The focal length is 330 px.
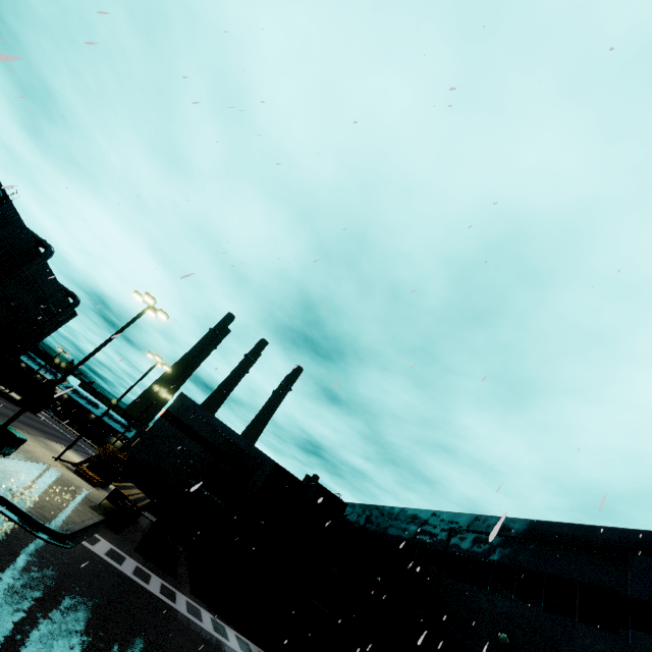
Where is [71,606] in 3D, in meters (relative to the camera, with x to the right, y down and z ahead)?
(-6.46, 7.14, 8.29)

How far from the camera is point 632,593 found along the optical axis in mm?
11945

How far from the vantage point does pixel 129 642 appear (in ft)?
28.1

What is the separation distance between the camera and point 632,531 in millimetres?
13125

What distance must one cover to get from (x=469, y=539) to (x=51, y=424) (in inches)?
2604

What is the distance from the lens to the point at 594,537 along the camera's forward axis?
1408cm

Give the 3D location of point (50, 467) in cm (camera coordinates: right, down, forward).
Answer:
(-1753, 897, 2073)

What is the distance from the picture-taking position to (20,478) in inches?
561

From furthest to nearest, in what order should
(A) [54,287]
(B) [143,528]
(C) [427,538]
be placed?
(A) [54,287] > (B) [143,528] > (C) [427,538]

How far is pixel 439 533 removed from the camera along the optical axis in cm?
2153

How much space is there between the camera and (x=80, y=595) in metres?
9.11

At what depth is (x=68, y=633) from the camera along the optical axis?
23.7ft

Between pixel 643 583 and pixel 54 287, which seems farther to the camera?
pixel 54 287

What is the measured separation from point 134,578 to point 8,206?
4119 centimetres

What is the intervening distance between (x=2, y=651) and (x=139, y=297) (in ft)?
55.9

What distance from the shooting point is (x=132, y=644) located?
8.57 m

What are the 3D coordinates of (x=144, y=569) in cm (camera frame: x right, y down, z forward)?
(-843, 1131, 1511)

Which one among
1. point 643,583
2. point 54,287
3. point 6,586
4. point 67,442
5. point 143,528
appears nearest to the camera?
point 6,586

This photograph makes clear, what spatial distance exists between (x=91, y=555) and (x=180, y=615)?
4200mm

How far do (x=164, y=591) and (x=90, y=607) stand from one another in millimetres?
6723

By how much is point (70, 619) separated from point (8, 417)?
109 feet

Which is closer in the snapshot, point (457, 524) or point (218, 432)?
point (457, 524)

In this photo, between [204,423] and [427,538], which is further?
[204,423]
